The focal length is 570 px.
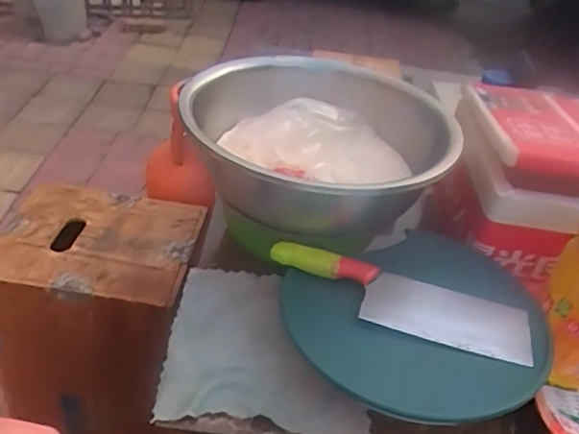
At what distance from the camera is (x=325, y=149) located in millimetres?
758

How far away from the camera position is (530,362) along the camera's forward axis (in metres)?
0.61

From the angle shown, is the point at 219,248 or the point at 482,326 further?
the point at 219,248

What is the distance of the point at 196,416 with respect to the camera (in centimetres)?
59.6

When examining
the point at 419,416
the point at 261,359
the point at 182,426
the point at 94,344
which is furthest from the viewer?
the point at 94,344

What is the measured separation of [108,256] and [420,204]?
527 millimetres

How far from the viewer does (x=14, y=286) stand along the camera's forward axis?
0.84 metres

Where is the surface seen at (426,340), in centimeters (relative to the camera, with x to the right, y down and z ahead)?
(15.0, 13.5, 62.3)

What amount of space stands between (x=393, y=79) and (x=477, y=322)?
404 mm

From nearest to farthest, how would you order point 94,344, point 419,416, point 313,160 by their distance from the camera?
point 419,416, point 313,160, point 94,344

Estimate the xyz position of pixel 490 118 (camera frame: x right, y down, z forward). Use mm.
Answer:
(297, -146, 842)

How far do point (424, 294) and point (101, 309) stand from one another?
472 millimetres

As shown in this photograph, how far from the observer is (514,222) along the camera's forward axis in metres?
0.76

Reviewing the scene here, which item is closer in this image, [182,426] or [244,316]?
[182,426]

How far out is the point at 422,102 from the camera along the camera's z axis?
2.776ft

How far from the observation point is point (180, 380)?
624mm

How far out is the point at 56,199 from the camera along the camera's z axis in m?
0.98

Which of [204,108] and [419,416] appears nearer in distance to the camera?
[419,416]

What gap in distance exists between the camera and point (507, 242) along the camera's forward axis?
77.9cm

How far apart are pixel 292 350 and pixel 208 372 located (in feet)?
0.33

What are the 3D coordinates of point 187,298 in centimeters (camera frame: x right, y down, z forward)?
(-13.0, 10.4, 72.8)

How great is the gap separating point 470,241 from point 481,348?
199 millimetres

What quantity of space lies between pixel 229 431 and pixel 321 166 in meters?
0.35
